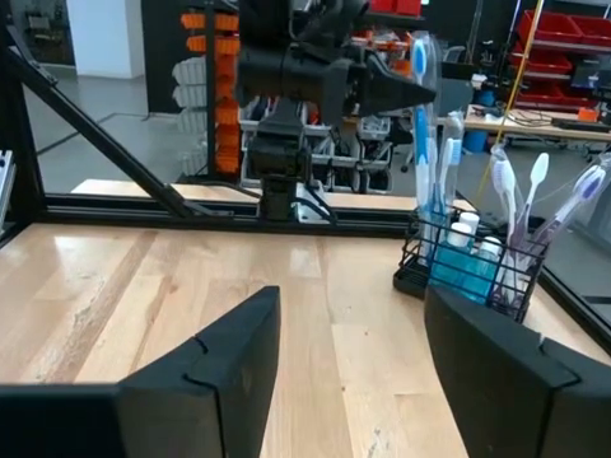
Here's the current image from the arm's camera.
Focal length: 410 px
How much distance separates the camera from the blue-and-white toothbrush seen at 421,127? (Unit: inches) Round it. Somewhere near 17 inches.
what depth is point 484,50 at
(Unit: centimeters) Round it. Maybe 432 centimeters.
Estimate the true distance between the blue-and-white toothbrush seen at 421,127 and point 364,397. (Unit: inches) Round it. Around 11 inches, point to point.
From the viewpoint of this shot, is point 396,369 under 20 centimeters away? no
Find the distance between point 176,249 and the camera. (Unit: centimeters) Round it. Roughly 57 centimeters.
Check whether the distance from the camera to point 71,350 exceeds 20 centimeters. yes
